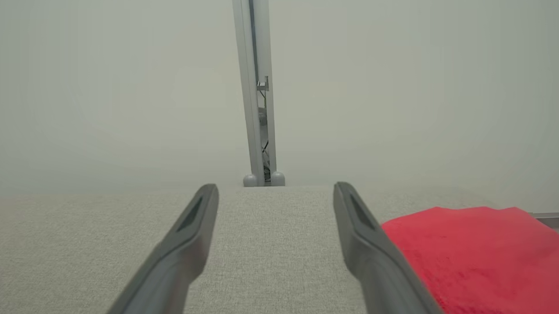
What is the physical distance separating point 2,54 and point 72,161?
30.0 centimetres

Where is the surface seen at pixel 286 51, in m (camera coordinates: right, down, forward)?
(0.016, -0.250, 0.682)

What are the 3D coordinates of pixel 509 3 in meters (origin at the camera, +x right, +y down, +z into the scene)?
(0.507, -0.340, 0.633)

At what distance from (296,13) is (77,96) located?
577 mm

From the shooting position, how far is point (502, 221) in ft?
0.949

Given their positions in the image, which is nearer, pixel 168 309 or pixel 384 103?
pixel 168 309

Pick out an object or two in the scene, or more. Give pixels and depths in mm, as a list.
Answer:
- garment (494, 264): 241 mm
- post (255, 51): 703 mm

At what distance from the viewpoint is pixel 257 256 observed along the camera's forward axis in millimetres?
329

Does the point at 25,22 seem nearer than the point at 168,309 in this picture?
No

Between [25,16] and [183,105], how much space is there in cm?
40.5

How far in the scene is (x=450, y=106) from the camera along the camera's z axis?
0.727 metres

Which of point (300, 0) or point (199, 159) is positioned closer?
point (300, 0)

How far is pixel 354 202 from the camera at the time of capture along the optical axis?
3.75 inches

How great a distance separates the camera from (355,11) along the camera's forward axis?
64.6cm

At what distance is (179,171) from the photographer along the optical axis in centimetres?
79.6

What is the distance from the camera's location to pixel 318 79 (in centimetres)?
70.6

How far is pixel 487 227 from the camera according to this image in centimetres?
28.0

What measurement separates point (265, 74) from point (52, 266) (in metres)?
0.559
